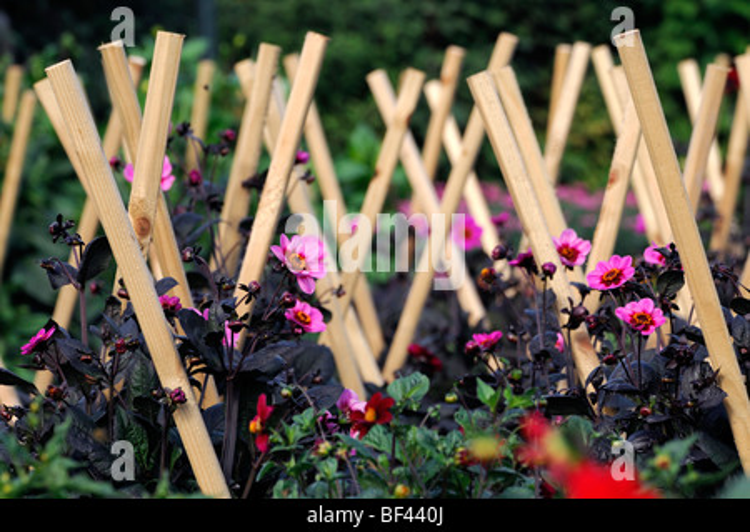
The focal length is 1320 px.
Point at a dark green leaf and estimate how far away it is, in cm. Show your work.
Location: (94, 259)
Opposite edges: (80, 282), (105, 237)
Size in pixels = sqrt((105 - 80)^2 + (282 - 237)^2) = 51 px
Actual size: about 6.8 cm
Depth = focal length * actual size / size in pixels = 1320 * 6.8 / 51 = 176.0 cm
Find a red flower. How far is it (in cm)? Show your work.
Location: (260, 422)
Opposite edges: (260, 451), (262, 394)
Size in pixels = sqrt((262 - 260)^2 + (451 - 394)^2) = 57 px
Actual size: about 6.9 cm
Depth = focal length * actual size / size in pixels = 1320 * 6.9 / 57 = 159.8 cm
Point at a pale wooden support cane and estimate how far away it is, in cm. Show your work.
Location: (137, 277)
Opposite edges: (57, 64), (217, 494)
Size in pixels = sqrt((217 - 57)^2 + (494 - 64)^2) = 459 px
Actual size: about 57.9 cm
Depth = focal length * actual size / size in pixels = 1320 * 57.9 / 459 = 166.5 cm
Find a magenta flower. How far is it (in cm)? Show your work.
Location: (302, 259)
Opposite edges: (285, 235), (314, 291)
Size in pixels = sqrt((314 - 285)^2 + (291 - 235)^2) = 63 px
Actual size: about 8.5 cm
Depth = focal length * actual size / size in pixels = 1320 * 8.5 / 63 = 178.1 cm
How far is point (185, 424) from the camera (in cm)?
166.5
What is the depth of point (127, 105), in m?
1.904
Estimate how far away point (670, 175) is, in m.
1.662
